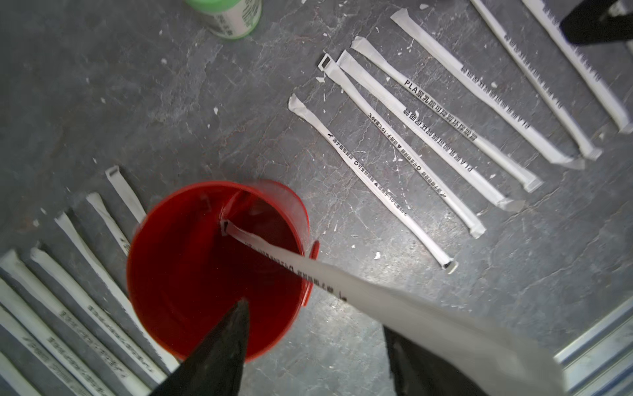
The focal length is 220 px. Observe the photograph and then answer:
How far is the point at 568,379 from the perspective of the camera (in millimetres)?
240

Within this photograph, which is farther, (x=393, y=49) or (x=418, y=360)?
(x=393, y=49)

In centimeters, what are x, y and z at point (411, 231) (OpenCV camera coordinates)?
(9.9, 4.1, 23.1)

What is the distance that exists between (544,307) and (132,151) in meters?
0.46

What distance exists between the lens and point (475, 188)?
230 millimetres

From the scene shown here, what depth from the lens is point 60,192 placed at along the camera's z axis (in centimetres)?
22.7

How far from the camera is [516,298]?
0.23 meters

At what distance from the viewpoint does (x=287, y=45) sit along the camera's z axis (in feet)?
0.73

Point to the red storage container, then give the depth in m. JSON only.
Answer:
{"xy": [165, 291], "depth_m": 0.135}

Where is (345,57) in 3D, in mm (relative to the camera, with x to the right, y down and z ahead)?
(29, -124, 222)

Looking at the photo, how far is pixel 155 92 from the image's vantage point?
0.22 m

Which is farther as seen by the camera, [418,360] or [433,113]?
[433,113]

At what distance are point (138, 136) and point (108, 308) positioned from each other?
171 mm

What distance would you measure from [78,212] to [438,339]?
0.32 meters

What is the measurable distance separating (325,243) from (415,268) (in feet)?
0.32

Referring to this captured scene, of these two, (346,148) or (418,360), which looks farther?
(346,148)

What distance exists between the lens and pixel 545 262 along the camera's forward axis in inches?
9.23

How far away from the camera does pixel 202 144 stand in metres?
0.23
